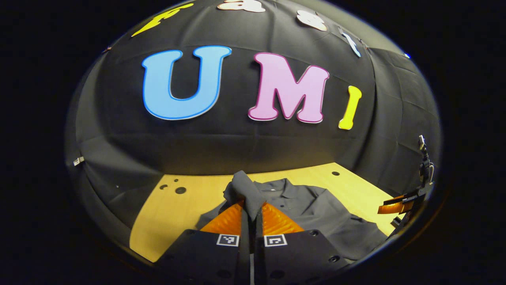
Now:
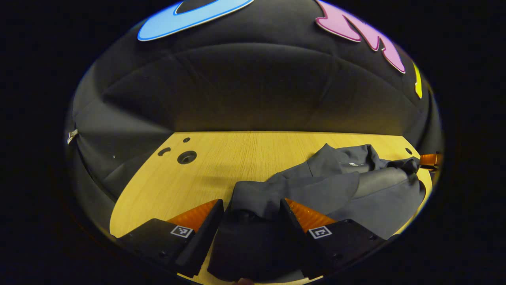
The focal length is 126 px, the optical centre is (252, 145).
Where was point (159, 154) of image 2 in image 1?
[160, 188]
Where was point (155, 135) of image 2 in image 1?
[152, 175]
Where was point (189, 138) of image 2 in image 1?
[177, 179]
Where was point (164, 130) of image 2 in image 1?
[158, 172]
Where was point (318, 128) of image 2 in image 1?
[254, 171]
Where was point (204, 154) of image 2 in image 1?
[191, 188]
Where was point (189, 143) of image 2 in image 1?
[179, 182]
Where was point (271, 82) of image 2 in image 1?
[223, 152]
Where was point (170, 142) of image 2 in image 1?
[164, 181]
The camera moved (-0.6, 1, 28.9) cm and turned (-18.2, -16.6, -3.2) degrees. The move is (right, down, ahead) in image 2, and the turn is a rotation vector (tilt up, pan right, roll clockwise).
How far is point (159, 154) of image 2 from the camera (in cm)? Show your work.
Same point in image 1: (160, 188)
Lens distortion: too large to triangulate
Depth ≈ 30.3 cm
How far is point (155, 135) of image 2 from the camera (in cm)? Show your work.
Same point in image 1: (152, 175)
Lens distortion: too large to triangulate
Depth ≈ 36.6 cm
